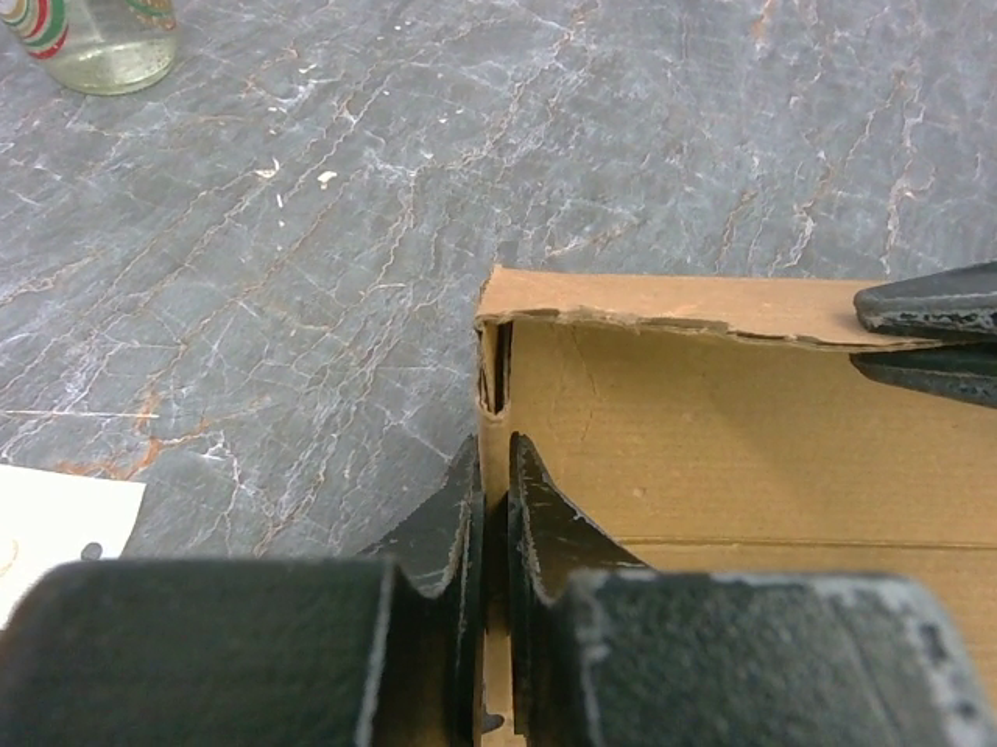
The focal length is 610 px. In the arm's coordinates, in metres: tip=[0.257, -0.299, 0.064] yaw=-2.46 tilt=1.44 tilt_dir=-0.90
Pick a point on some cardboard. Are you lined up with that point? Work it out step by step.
Cardboard: pixel (701, 411)
Going straight down, the gripper lands at: (498, 454)
Error right in the image ≈ 0.055 m
Error up in the image ≈ 0.017 m
Image right, in the arm's axes = (cos(yaw), sin(yaw)) = (cos(-2.46), sin(-2.46)) = (-0.777, -0.630)
Image up, in the arm's axes = (-sin(yaw), cos(yaw)) = (0.630, -0.777)
Move = error right × image right + error up × image up = 0.055 × (-0.777, -0.630) + 0.017 × (0.630, -0.777) = (-0.032, -0.048) m
Goal = tip + move = (0.257, -0.299) + (-0.032, -0.048) = (0.225, -0.347) m
Distance to move = √((-0.032)² + (-0.048)²) = 0.058 m
Lined up (within 0.02 m)? 0.058 ≥ 0.02, so no
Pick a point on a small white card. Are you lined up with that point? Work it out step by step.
Small white card: pixel (56, 517)
Going straight down, the gripper lands at: (498, 454)
Error right in the image ≈ -0.129 m
Error up in the image ≈ -0.001 m
Image right, in the arm's axes = (cos(yaw), sin(yaw)) = (cos(-2.46), sin(-2.46)) = (-0.777, -0.630)
Image up, in the arm's axes = (-sin(yaw), cos(yaw)) = (0.630, -0.777)
Move = error right × image right + error up × image up = -0.129 × (-0.777, -0.630) + (-0.001) × (0.630, -0.777) = (0.100, 0.082) m
Goal = tip + move = (0.257, -0.299) + (0.100, 0.082) = (0.357, -0.217) m
Distance to move = √(0.100² + 0.082²) = 0.129 m
Lined up (within 0.02 m)? 0.129 ≥ 0.02, so no
